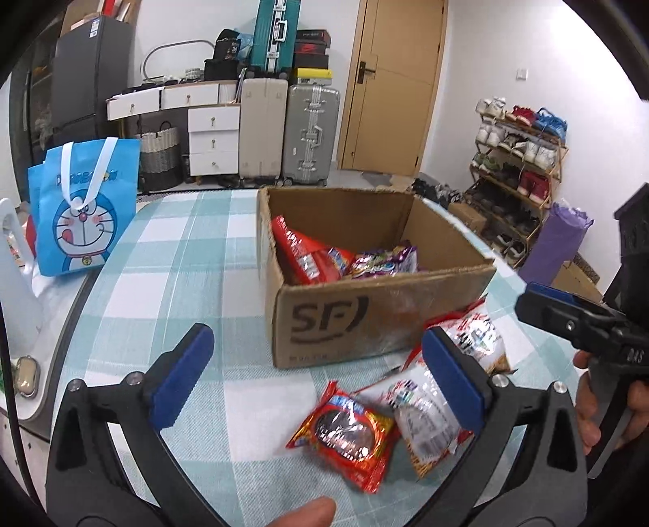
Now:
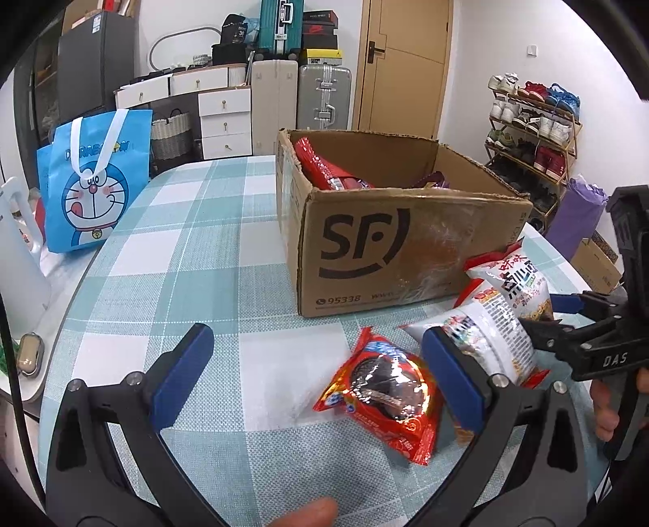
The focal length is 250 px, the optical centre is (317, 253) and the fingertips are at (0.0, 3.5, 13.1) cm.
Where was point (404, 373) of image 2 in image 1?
[359, 423]
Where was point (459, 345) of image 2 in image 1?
[403, 405]
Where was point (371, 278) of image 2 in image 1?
[336, 342]
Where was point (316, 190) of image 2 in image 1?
[286, 287]
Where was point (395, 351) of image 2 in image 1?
[353, 405]
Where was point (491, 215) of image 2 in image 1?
[450, 288]
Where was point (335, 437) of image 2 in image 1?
[303, 468]
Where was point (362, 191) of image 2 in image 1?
[325, 286]
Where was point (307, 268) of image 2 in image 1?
[280, 339]
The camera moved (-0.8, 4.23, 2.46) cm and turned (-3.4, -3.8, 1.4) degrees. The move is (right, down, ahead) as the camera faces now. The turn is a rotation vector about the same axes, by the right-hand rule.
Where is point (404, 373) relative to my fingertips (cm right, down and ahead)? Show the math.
Match in image 1: (359, 423)
Lens distortion: too large to triangulate
Estimated depth ≈ 12.5 cm
Right of the camera ≈ 5.0 cm
Down from the camera ≈ 6.9 cm
Offset = (right, down, depth) − fingertips = (5.0, 6.9, 12.5) − (0.0, 3.5, 13.1) = (5.0, 3.4, -0.6) cm
Between the fingers? no
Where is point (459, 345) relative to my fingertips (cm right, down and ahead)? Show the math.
Match in image 1: (403, 405)
Lens distortion: too large to triangulate
Estimated depth ≈ 11.2 cm
Right of the camera ≈ 7.6 cm
Down from the camera ≈ 5.0 cm
Offset = (right, down, depth) − fingertips = (7.6, 5.0, 11.2) − (0.0, 3.5, 13.1) = (7.6, 1.5, -1.9) cm
Between the fingers? no
